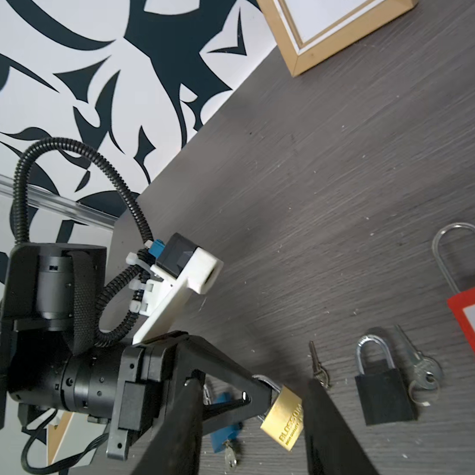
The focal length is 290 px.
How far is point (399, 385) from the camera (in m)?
0.180
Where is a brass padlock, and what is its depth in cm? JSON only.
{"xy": [282, 425], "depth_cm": 21.6}
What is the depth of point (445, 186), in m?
0.205
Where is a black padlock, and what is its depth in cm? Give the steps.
Pixel: (382, 389)
Endpoints: (356, 385), (401, 374)
Size in the image = √((401 - 356)² + (385 - 374)²) = 46 px
Physical size ≈ 3.0 cm
Depth = focal length · physical size / size in the image = 290 · 3.0 / 46 = 18.9 cm
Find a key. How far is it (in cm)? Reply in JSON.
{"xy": [428, 374], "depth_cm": 17.9}
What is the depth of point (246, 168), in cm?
40.2
